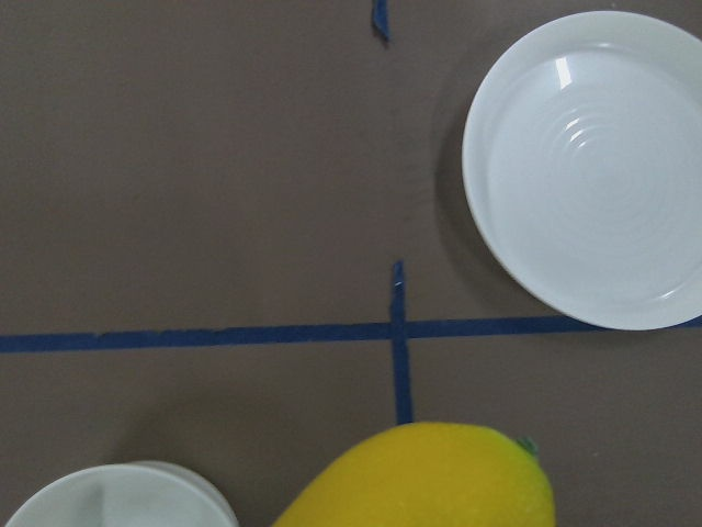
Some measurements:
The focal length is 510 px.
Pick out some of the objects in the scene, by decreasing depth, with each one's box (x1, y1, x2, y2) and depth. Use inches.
- white plate: [463, 12, 702, 329], 11.9 in
- white plate: [7, 461, 238, 527], 10.6 in

